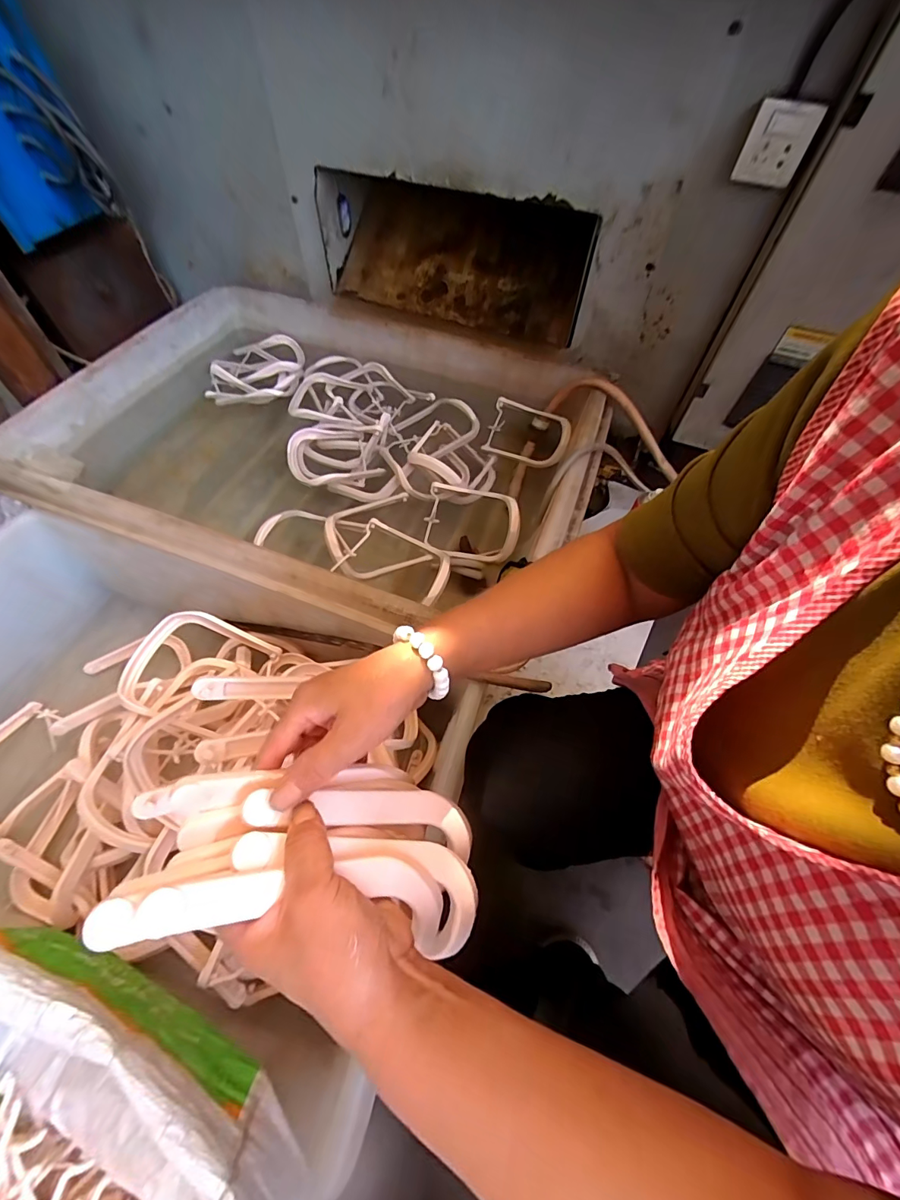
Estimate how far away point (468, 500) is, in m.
0.868
